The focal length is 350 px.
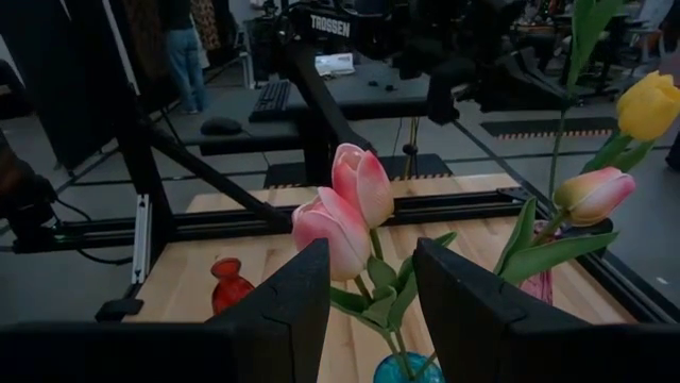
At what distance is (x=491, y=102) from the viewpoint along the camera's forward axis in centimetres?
37.1

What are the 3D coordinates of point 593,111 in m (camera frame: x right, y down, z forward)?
(2.721, -0.888, 3.710)

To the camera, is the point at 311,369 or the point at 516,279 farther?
the point at 516,279

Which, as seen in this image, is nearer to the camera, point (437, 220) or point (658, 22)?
point (437, 220)

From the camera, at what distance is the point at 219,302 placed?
17.25 inches

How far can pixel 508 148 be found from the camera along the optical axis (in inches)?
119.31

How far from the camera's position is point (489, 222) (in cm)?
66.8

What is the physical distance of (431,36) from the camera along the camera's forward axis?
1.326 feet

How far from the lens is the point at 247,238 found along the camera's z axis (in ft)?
2.148

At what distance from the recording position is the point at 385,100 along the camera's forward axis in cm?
95.3

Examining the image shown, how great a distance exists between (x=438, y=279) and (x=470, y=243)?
22.53 inches

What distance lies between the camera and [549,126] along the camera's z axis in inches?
134.75

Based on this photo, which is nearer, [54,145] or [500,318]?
[500,318]

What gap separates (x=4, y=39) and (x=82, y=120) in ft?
2.688

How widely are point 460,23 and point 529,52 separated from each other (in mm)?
80

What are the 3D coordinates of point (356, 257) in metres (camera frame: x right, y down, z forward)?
(0.006, 0.028, 0.147)

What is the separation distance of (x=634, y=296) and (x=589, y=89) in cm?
458.6

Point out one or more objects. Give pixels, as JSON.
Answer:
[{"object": "person", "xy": [191, 53]}]
